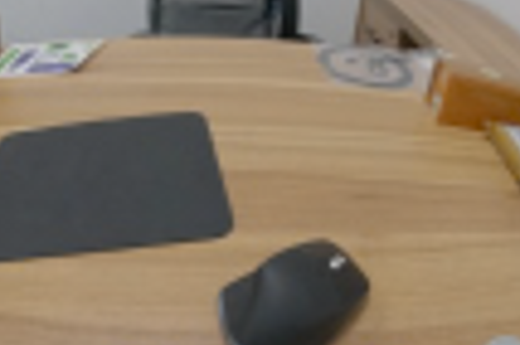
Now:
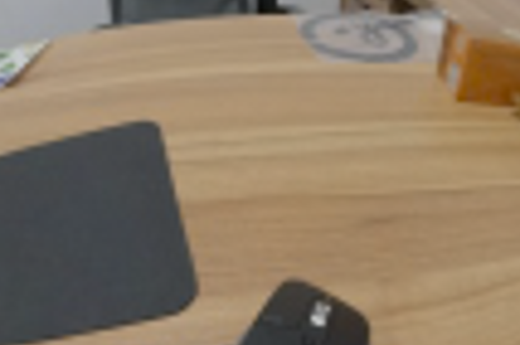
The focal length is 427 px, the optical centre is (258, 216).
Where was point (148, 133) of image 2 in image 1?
[195, 121]
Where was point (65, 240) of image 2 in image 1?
[133, 186]
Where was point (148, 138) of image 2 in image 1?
[195, 124]
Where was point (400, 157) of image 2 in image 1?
[386, 158]
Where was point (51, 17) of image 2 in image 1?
[84, 18]
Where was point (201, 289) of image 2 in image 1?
[235, 224]
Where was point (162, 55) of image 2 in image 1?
[205, 65]
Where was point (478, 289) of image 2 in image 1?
[434, 248]
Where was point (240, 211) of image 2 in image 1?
[265, 180]
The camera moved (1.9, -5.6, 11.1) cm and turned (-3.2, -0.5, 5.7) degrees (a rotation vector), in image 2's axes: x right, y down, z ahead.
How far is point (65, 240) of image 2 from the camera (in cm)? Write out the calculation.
Match in image 1: (133, 186)
Lens distortion: too large to triangulate
Depth by eye ≈ 28.3 cm
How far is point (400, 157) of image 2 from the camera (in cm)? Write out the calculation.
Match in image 1: (386, 158)
Lens distortion: too large to triangulate
Depth by eye ≈ 34.7 cm
